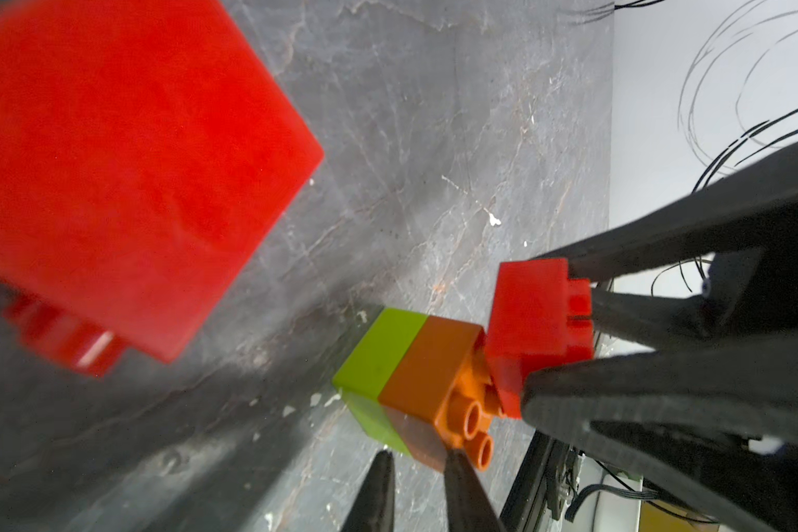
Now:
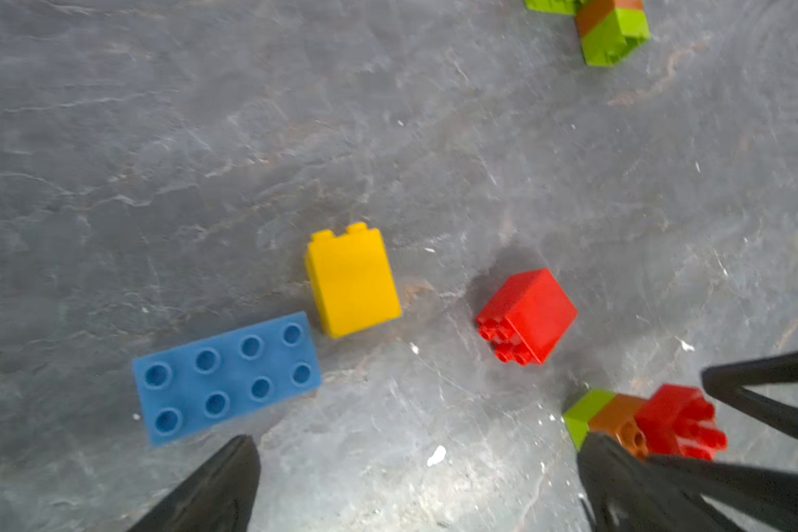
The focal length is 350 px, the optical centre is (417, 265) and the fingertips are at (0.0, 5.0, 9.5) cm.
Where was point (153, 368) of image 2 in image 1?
out of view
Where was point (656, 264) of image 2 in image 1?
[470, 89]
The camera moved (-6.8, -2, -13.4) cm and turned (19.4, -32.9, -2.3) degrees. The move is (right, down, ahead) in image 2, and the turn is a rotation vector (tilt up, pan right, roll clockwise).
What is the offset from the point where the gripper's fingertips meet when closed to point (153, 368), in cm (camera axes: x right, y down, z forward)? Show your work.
In image 1: out of view, so can't triangulate
Estimated depth: about 13.0 cm
Right of the camera: about -9.8 cm
Down from the camera: about 3.6 cm
From the fingertips = (right, down, depth) - fingertips = (-9.8, 3.6, 13.0) - (0.0, 5.0, 9.5) = (-9.8, -1.4, 3.5) cm
Between the fingers? no
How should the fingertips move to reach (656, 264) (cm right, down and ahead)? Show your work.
In image 1: (470, 89)
Lens distortion: small, but non-square pixels can throw off triangulation
Estimated depth: about 27.3 cm
Right of the camera = (x - centre x) * depth / focal length = (656 - 417) * 27.3 / 350 = 18.6 cm
Down from the camera = (y - centre y) * depth / focal length = (264 - 265) * 27.3 / 350 = -0.1 cm
From the fingertips = (right, down, depth) - fingertips = (18.6, -0.1, 27.3) - (0.0, 5.0, 9.5) = (18.6, -5.1, 17.8) cm
Between the fingers? no
